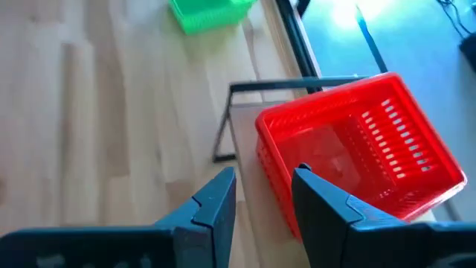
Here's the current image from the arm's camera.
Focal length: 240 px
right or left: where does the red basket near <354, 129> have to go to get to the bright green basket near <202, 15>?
left
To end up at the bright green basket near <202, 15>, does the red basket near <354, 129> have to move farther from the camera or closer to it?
farther
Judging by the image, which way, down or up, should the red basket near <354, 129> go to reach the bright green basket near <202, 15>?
up
